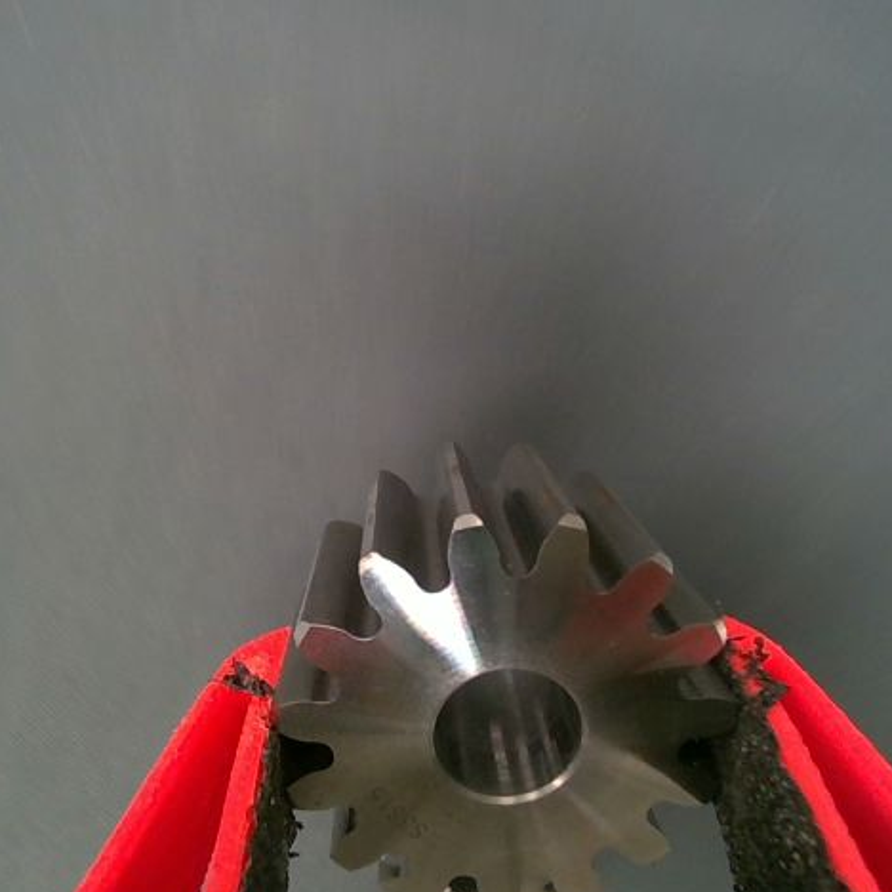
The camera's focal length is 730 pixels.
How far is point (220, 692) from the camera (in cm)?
7.6
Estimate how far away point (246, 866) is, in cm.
6.2
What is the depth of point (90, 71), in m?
0.128
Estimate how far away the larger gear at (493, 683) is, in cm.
7.8
